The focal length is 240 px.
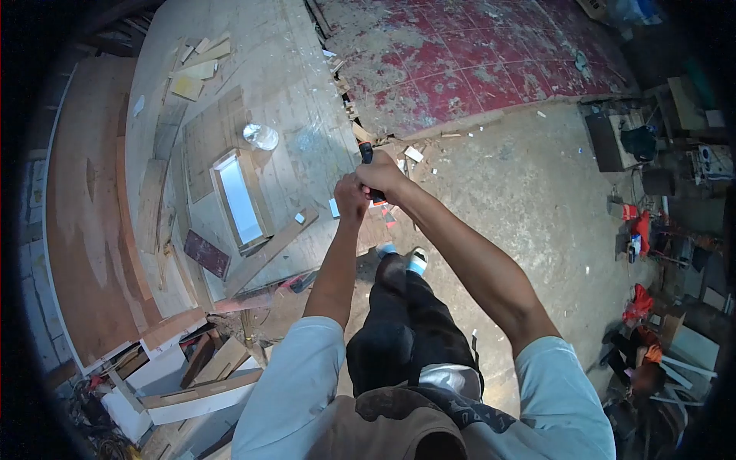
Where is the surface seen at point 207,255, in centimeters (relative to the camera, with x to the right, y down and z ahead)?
(-55.9, 5.8, 61.1)

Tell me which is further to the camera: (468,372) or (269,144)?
(269,144)

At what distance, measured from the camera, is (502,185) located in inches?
49.65

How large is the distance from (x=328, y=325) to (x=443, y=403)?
0.624ft

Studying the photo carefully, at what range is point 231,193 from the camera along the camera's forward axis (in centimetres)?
59.8

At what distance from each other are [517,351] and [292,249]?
0.60 metres

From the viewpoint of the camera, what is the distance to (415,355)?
50.1cm

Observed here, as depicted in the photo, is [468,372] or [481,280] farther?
[468,372]

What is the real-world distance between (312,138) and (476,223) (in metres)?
1.06

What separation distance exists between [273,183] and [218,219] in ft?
0.82

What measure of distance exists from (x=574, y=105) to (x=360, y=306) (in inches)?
80.00

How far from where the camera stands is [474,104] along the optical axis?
1.07 m

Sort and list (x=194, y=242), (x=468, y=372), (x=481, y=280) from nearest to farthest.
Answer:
(x=481, y=280) → (x=468, y=372) → (x=194, y=242)

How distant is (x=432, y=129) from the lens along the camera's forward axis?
1139 millimetres

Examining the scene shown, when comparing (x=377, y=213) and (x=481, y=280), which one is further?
(x=377, y=213)

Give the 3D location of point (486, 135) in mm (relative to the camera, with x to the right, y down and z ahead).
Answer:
(624, -607, 1202)

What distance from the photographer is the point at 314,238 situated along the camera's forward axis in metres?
0.63

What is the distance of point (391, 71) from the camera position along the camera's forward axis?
1073mm

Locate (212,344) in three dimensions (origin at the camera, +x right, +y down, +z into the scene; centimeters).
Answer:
(-135.6, 85.6, 139.0)

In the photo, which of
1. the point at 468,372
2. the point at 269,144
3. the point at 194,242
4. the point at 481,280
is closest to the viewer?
the point at 481,280

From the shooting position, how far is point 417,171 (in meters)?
1.27

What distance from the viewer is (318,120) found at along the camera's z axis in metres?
0.58

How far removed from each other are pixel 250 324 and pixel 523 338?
5.774ft
